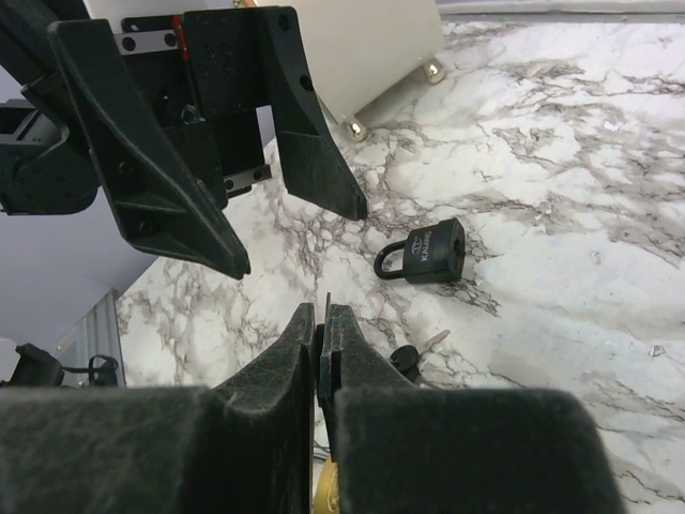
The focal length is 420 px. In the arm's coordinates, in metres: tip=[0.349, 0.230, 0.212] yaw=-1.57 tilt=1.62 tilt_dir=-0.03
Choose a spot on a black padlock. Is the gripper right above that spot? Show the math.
Black padlock: pixel (434, 248)
Where the gripper would land: (490, 460)
Gap right in the picture ~ 0.001 m
Gap up in the picture ~ 0.166 m
Picture right, in the arm's axes = (cos(yaw), sin(yaw)) = (cos(-1.57), sin(-1.57)) = (0.001, -1.000)
Picture up, in the arm's axes = (-sin(yaw), cos(yaw)) = (1.000, 0.001)
Move = gap right * picture right + gap up * picture up = 0.001 * (0.001, -1.000) + 0.166 * (1.000, 0.001) = (0.166, -0.001) m
Target = tip + move = (0.349, 0.230) + (0.166, -0.001) = (0.515, 0.229) m
Distance to move = sqrt(0.166**2 + (-0.001)**2) = 0.166 m
Lined up (within 0.02 m)? 0.166 >= 0.02, so no
